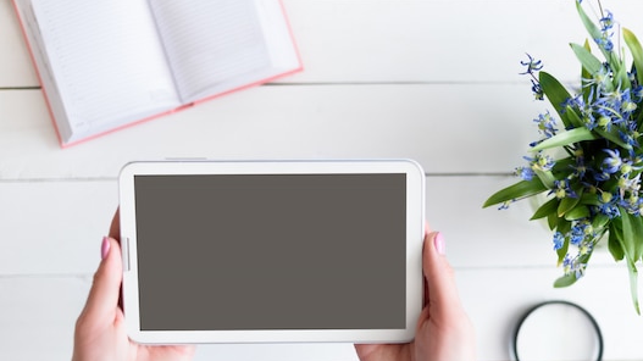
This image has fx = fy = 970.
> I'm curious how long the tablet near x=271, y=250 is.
approx. 190 mm
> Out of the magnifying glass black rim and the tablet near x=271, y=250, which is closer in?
the tablet
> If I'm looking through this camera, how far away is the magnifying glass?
approx. 745 mm
